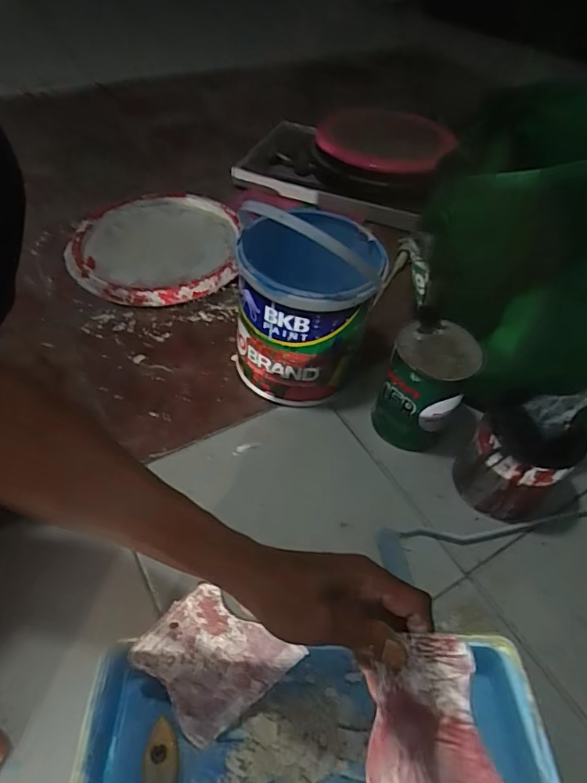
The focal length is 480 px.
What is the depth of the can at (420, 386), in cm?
60.2
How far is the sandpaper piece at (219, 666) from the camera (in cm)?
41.1
